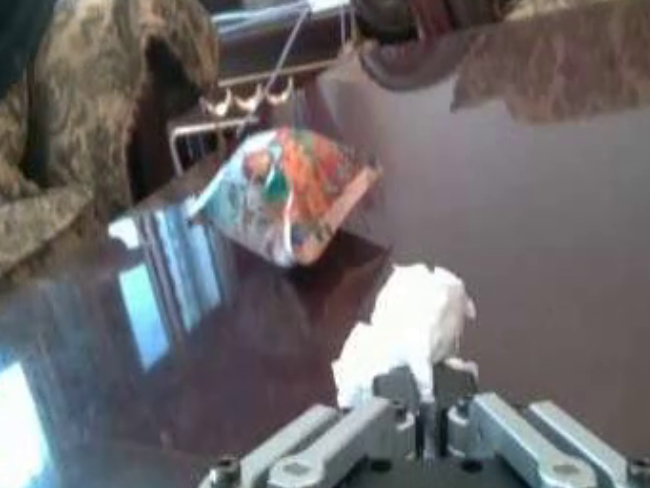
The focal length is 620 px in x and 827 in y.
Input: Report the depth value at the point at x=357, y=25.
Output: 1.46 m
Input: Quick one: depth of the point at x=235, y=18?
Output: 1.94 m
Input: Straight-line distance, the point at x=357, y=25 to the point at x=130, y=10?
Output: 0.56 m
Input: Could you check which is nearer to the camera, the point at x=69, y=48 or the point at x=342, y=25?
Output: the point at x=69, y=48
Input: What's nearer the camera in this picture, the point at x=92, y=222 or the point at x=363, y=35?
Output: the point at x=92, y=222
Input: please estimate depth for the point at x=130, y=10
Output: 1.09 m
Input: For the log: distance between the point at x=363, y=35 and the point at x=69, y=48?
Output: 0.65 m
